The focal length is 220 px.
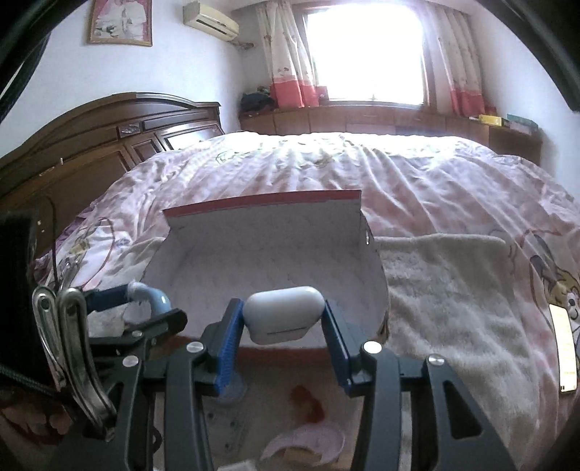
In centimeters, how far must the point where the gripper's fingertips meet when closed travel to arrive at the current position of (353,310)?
12.4

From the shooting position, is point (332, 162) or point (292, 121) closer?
point (332, 162)

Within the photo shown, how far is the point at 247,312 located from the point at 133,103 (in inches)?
58.40

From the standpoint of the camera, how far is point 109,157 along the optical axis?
78.8cm

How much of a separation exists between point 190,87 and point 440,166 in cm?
185.4

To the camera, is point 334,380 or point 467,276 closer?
point 334,380

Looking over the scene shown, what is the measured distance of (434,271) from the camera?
0.233m

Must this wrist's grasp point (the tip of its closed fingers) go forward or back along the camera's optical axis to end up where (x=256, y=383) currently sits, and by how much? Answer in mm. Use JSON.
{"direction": "forward", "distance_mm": 53}

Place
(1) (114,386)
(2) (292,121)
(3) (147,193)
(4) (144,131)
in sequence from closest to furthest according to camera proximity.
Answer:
(1) (114,386)
(3) (147,193)
(4) (144,131)
(2) (292,121)

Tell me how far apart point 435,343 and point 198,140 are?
1782mm

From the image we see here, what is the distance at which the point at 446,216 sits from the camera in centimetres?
28.7

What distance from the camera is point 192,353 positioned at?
0.070 meters

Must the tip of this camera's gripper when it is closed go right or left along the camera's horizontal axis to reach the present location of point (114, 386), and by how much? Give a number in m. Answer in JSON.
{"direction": "left", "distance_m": 0.057}

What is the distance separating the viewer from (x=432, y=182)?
1.180 ft

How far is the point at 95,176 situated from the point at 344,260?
1092 mm

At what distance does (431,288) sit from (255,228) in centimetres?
23.5

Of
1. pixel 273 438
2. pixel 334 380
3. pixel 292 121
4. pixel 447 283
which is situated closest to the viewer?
pixel 273 438

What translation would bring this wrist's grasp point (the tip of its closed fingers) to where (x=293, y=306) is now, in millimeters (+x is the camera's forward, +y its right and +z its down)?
(-24, 5, -8)

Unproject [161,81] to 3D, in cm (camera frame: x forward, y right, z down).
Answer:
(105.9, -84.2, -117.5)

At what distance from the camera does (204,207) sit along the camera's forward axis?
0.906ft

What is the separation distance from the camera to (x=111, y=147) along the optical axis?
2.673ft

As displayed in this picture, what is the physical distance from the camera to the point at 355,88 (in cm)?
207.3

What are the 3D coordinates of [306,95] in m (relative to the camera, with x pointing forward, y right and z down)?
(2.092, 0.291, -1.739)

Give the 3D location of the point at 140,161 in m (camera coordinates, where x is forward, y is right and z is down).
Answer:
(0.957, -0.754, -0.467)

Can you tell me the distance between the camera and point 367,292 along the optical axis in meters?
0.234

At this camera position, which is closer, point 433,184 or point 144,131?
point 433,184

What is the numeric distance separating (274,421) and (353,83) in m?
3.007
